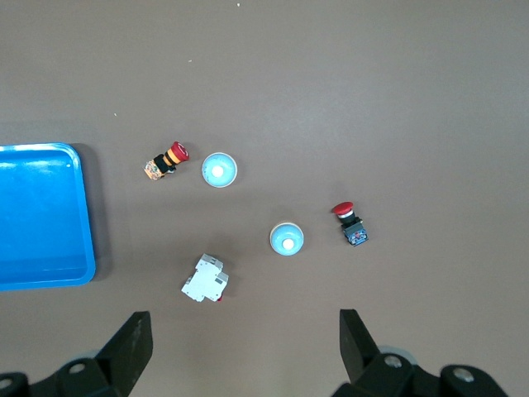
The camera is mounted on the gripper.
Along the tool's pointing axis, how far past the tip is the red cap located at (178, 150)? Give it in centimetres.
41.0 centimetres.
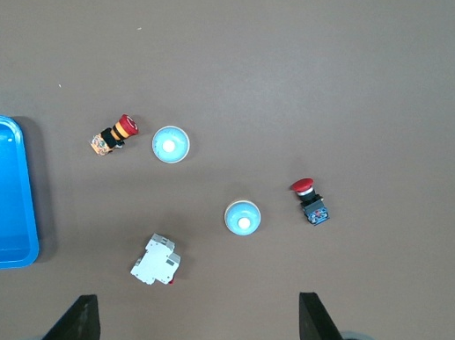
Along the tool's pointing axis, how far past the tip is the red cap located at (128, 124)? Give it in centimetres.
41.0 centimetres.
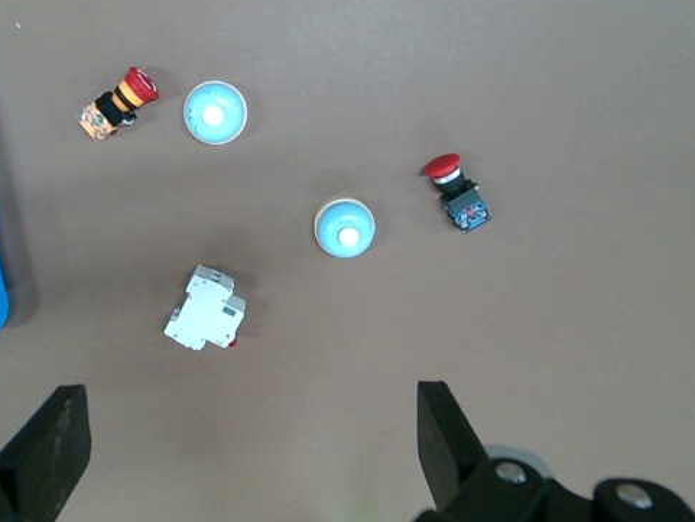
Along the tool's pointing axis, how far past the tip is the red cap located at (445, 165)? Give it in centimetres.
40.6 centimetres.
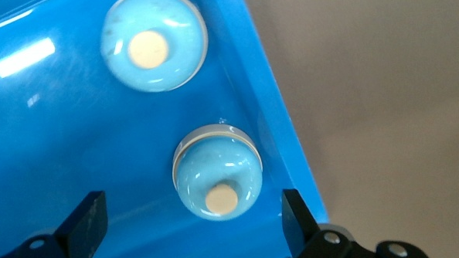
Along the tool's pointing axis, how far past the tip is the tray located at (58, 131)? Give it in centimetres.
4.6 centimetres.
